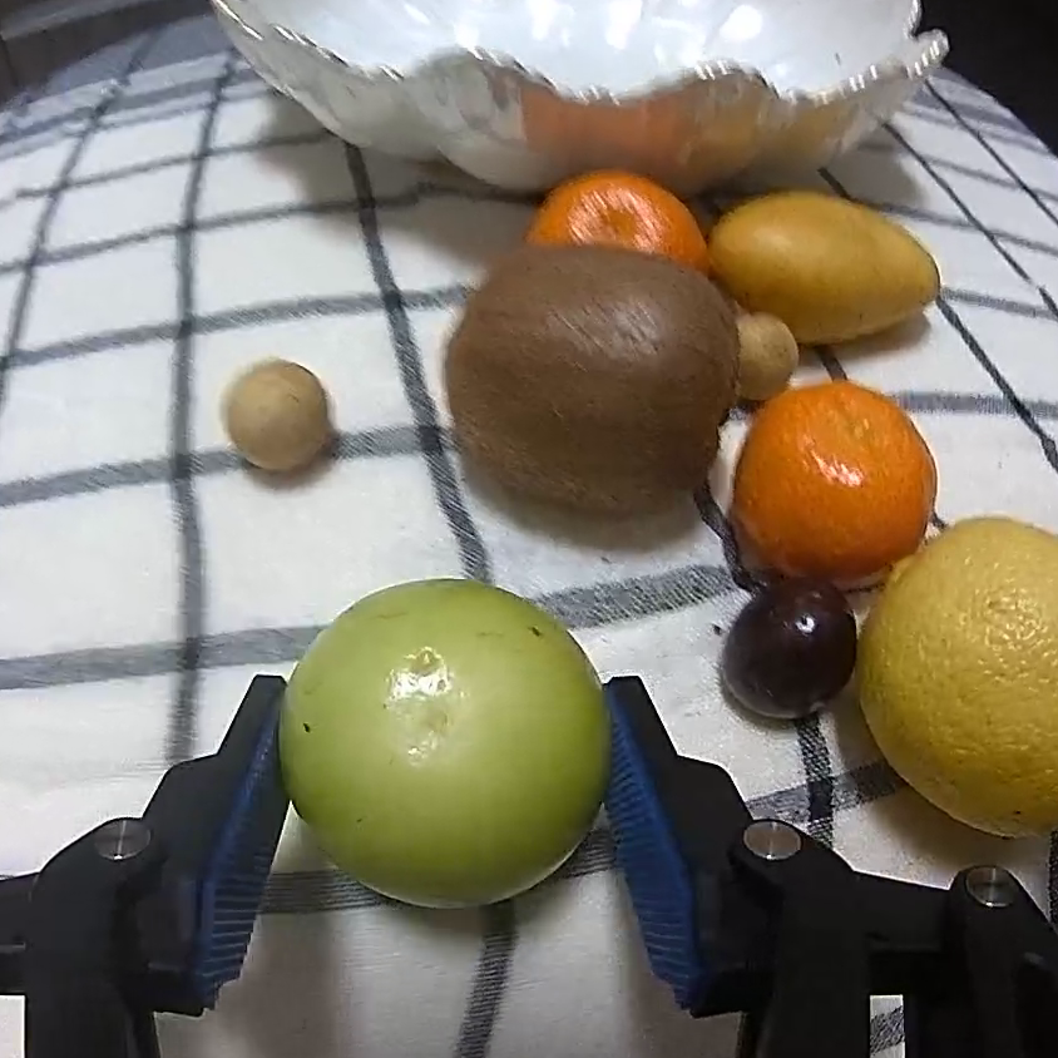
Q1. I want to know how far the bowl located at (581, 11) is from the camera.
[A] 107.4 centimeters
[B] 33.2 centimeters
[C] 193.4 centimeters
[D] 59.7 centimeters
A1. B

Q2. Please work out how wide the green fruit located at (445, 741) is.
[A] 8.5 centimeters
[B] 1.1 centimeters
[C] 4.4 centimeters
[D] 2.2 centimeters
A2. C

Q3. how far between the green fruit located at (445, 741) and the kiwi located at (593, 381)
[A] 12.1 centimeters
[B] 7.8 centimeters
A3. B

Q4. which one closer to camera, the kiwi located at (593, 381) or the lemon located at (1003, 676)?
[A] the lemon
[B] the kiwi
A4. A

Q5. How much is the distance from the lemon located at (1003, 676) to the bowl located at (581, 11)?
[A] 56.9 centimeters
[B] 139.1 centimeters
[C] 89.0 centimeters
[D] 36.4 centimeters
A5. D

